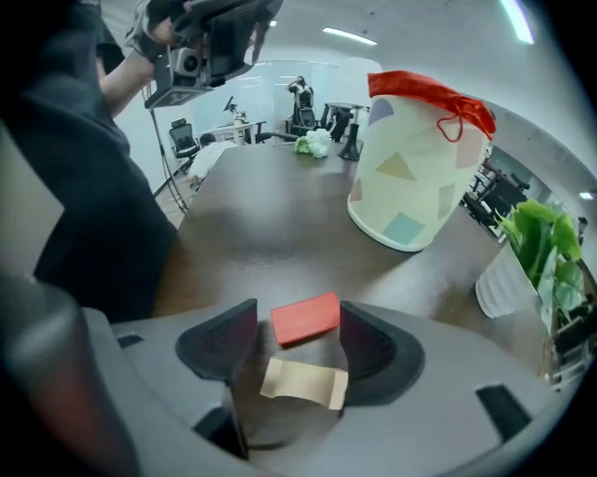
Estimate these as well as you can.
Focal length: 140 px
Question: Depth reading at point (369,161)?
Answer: 0.170 meters

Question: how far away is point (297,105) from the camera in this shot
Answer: 2.281 meters

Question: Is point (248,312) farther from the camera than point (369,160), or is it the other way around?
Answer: point (369,160)

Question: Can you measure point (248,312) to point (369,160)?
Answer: 0.222 meters

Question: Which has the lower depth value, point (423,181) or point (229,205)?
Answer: point (423,181)

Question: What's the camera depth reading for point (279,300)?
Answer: 0.147 meters

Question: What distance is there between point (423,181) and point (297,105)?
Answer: 3.373 meters

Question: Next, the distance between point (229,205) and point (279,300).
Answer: 0.217 meters

